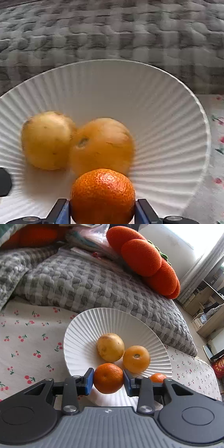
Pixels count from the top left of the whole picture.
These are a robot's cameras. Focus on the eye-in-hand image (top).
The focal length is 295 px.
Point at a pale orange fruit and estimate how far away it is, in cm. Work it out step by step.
Location: (102, 147)
Edges: (71, 148), (135, 146)
Apparent size = sqrt((135 - 71)**2 + (148 - 146)**2) = 64 px
Actual size ~ 4.6 cm
Depth = focal length * actual size / apparent size = 295 * 4.6 / 64 = 21.2 cm
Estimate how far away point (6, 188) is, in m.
0.163
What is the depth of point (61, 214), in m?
0.116
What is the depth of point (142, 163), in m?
0.220
